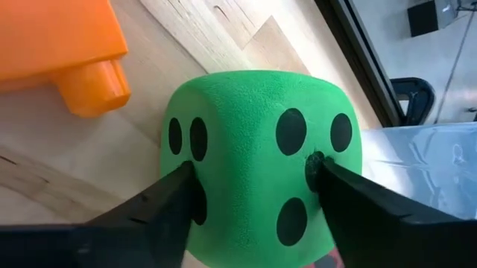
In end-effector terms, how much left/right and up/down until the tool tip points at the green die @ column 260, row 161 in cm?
Left 0.3 cm; up 1.9 cm.
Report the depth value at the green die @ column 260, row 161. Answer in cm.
8.0 cm.
